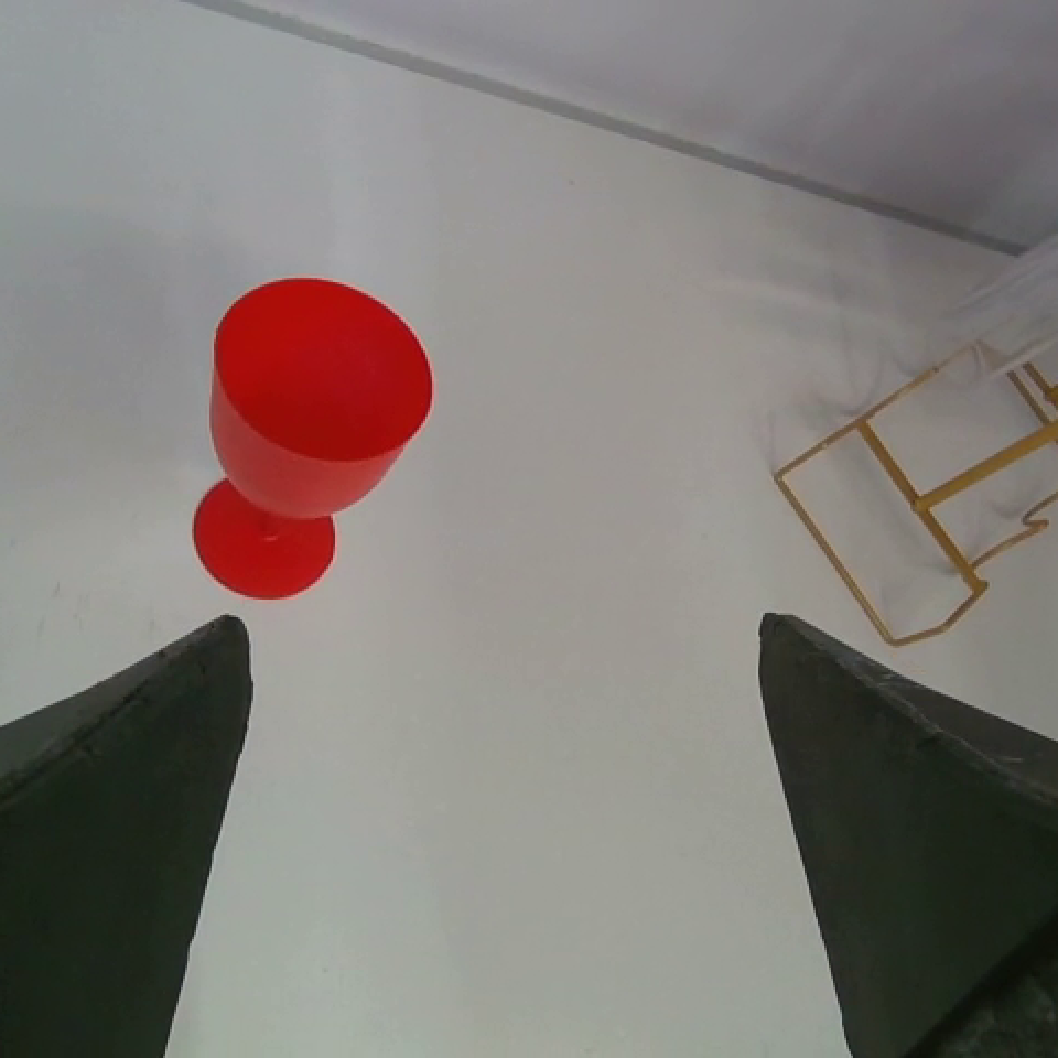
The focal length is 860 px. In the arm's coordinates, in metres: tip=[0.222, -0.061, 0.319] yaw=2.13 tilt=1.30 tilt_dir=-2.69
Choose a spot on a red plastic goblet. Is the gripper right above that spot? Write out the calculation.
Red plastic goblet: at (320, 397)
Spot straight below the gripper: (270, 806)
Gap right in the image ≈ -0.012 m (measured in the arm's xy plane; from this camera angle, the point appears right of the landing spot)
Gap up in the image ≈ 0.150 m
Image right, in the arm's axes = (cos(yaw), sin(yaw)) = (cos(2.13), sin(2.13)) = (-0.531, 0.848)
Image up, in the arm's axes = (-sin(yaw), cos(yaw)) = (-0.848, -0.531)
Move = gap right · image right + gap up · image up = -0.012 · (-0.531, 0.848) + 0.150 · (-0.848, -0.531) = (-0.121, -0.090) m
New position = tip + move = (0.222, -0.061) + (-0.121, -0.090) = (0.101, -0.151) m
Length of the move = √((-0.121)² + (-0.090)²) = 0.151 m
Lined up (within 0.02 m)? 0.151 ≥ 0.02, so no
